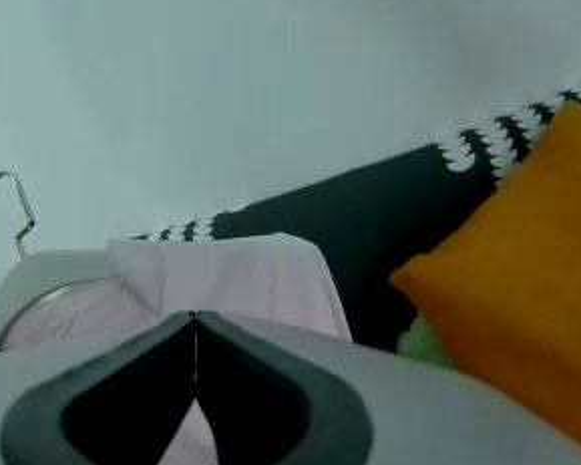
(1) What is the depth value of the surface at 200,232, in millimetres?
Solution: I'd estimate 626 mm.
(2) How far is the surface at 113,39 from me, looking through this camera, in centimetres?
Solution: Its depth is about 39.3 cm.
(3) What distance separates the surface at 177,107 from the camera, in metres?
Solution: That's 0.484 m.
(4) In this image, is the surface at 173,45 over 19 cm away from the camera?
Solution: yep
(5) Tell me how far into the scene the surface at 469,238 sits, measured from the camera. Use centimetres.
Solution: Maybe 43.0 cm.
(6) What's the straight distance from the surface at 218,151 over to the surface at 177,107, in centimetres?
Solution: 11.3 cm or so.
